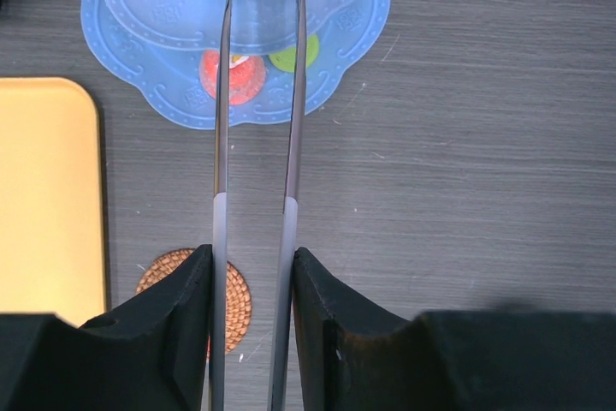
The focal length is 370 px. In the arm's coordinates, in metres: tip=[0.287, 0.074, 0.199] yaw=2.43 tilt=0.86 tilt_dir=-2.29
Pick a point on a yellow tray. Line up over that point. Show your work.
Yellow tray: at (2, 196)
Going straight down, the gripper lands at: (253, 227)
Offset right in the image: about -0.224 m
Offset up in the image: about 0.029 m
Image right, in the arm's axes = (cos(yaw), sin(yaw)) = (cos(2.43), sin(2.43)) = (-0.757, 0.653)
Image up, in the arm's axes = (-sin(yaw), cos(yaw)) = (-0.653, -0.757)
Move = offset right * image right + offset up * image up = -0.224 * (-0.757, 0.653) + 0.029 * (-0.653, -0.757) = (0.151, -0.168) m
Goal = tip + move = (0.287, 0.074) + (0.151, -0.168) = (0.438, -0.094) m
Distance to move = sqrt(0.151^2 + (-0.168)^2) = 0.226 m
Lined up to begin with (within 0.02 m)? 0.226 >= 0.02, so no
